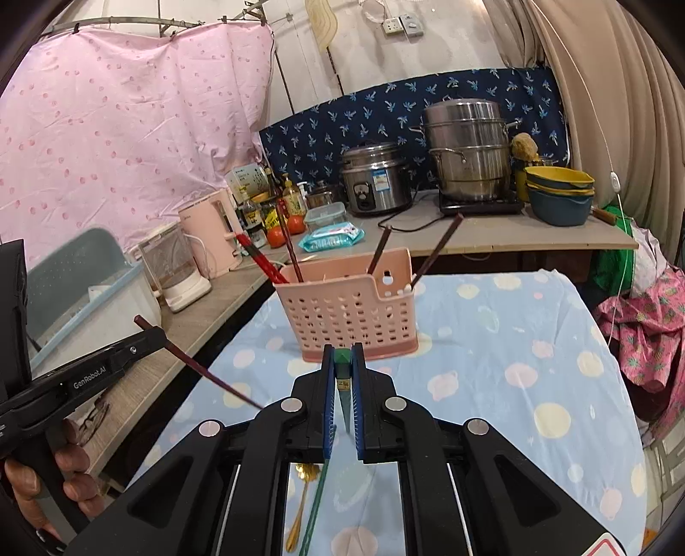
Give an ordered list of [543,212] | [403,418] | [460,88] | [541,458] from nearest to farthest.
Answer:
[403,418] < [541,458] < [543,212] < [460,88]

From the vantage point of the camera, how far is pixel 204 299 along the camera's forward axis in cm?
64.0

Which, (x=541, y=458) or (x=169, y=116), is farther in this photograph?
(x=169, y=116)

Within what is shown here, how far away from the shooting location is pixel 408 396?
1.031ft

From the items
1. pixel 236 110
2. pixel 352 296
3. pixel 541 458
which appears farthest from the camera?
pixel 236 110

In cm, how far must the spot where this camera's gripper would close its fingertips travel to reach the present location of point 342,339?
25.4

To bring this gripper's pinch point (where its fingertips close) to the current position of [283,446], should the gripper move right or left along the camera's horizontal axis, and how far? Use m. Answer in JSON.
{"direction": "left", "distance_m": 0.017}

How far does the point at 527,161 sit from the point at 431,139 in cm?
36.1

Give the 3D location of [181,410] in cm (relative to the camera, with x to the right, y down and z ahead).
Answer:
(-28.6, 21.6, 36.4)

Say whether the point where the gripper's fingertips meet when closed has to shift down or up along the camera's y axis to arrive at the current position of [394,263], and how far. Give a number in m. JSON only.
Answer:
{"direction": "up", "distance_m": 0.070}

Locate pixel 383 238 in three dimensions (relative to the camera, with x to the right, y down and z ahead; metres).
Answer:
(0.043, -0.053, 0.282)

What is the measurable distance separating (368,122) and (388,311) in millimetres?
990

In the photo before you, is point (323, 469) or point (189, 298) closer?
point (323, 469)

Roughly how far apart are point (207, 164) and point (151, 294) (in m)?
0.717

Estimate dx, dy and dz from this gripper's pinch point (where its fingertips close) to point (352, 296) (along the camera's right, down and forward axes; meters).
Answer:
(0.009, -0.025, 0.209)

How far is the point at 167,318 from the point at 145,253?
0.662 feet

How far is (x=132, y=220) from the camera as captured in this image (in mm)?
618

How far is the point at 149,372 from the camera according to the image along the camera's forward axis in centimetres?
40.0

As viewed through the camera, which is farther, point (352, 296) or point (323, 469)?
point (352, 296)

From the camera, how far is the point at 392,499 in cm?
20.4

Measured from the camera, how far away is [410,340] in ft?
1.247

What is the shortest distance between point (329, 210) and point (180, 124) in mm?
715

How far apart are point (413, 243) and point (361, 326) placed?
0.378 metres

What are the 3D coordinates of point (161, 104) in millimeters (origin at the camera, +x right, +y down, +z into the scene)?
(-692, -695, 638)

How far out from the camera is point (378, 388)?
0.283ft

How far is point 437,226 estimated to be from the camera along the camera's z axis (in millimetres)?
734

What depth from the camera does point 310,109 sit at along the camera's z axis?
1.030 m
